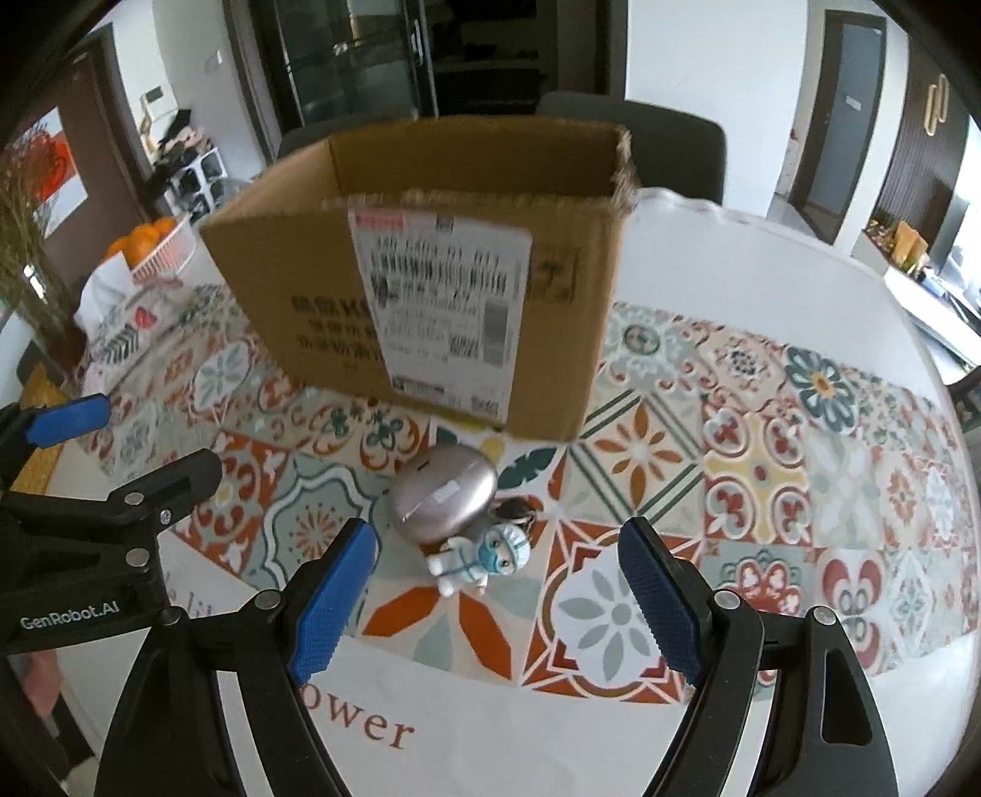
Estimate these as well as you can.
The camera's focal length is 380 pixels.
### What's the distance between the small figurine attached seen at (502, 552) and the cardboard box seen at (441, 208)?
15.2 centimeters.

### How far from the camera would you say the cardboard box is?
11.8 centimeters.

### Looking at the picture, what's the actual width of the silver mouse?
6.1 centimeters.

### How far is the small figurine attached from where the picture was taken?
17.6 centimeters.

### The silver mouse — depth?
19.2 centimeters.

